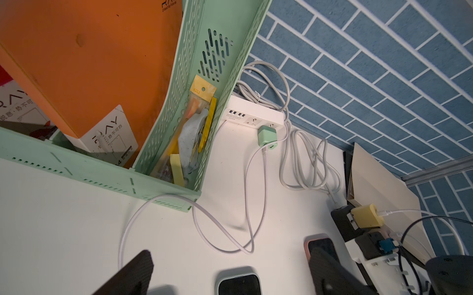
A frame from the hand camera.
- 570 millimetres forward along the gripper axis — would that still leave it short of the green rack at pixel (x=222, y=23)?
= no
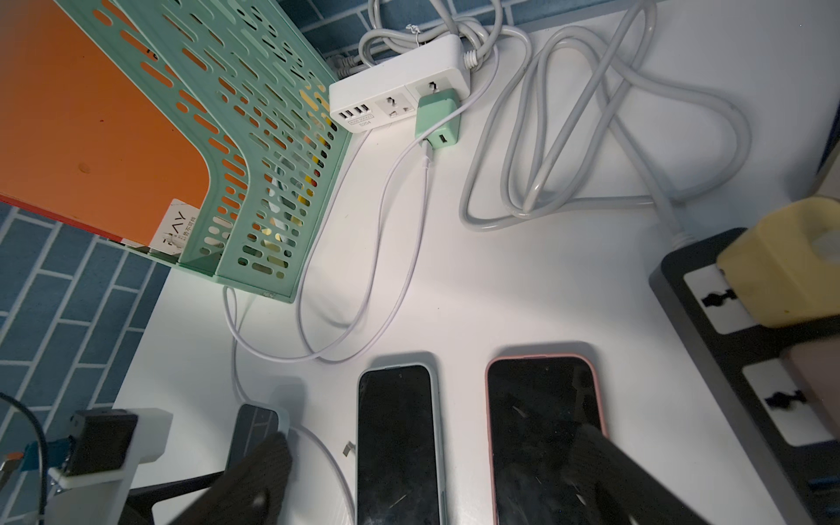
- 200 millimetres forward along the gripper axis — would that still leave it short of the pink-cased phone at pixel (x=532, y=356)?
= no
